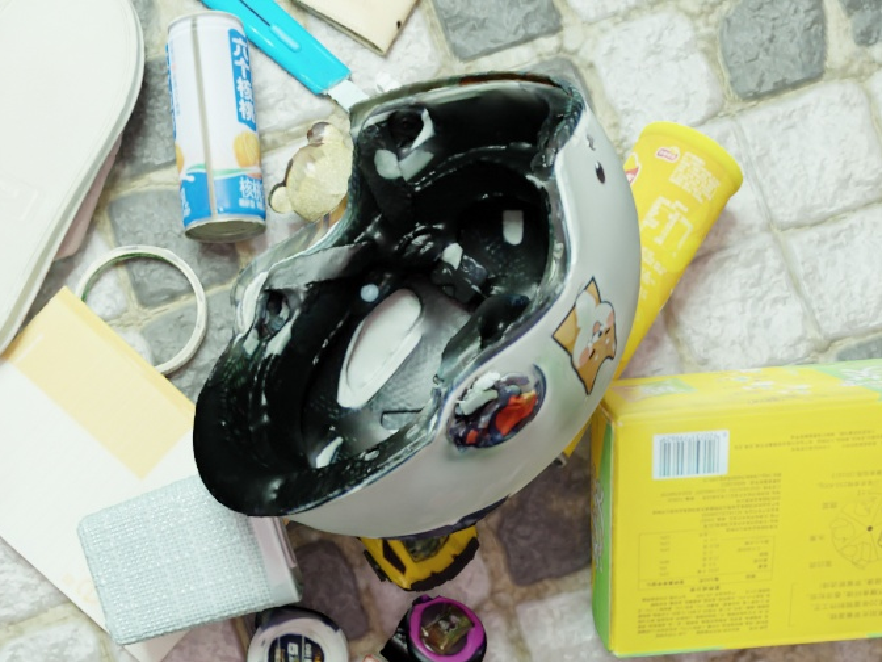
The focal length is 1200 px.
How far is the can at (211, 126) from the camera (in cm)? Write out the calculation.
Edges: (205, 11), (227, 242)
True size ≈ 14.7 cm
Size in the image = sqrt((227 - 205)^2 + (242 - 11)^2) = 232 px
Depth = focal length * true size / size in the image = 1200 * 14.7 / 232 = 76.0 cm
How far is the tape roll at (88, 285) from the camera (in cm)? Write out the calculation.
Edges: (96, 259), (197, 352)
True size ≈ 8.8 cm
Size in the image = sqrt((197 - 96)^2 + (352 - 259)^2) = 137 px
Depth = focal length * true size / size in the image = 1200 * 8.8 / 137 = 77.1 cm
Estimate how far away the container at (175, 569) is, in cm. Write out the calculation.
Edges: (92, 577), (284, 528)
True size ≈ 11.8 cm
Size in the image = sqrt((284 - 92)^2 + (577 - 528)^2) = 198 px
Depth = focal length * true size / size in the image = 1200 * 11.8 / 198 = 71.5 cm
